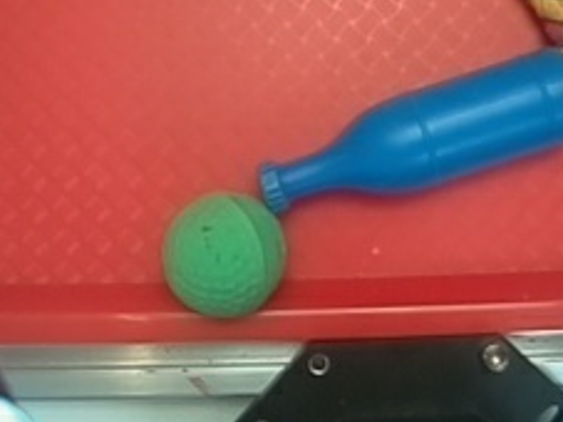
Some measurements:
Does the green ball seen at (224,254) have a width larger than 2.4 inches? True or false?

False

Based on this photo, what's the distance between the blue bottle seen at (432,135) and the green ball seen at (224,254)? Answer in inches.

3.0 inches

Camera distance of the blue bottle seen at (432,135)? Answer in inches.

10.4 inches

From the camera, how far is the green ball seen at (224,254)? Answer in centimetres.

25.7 centimetres

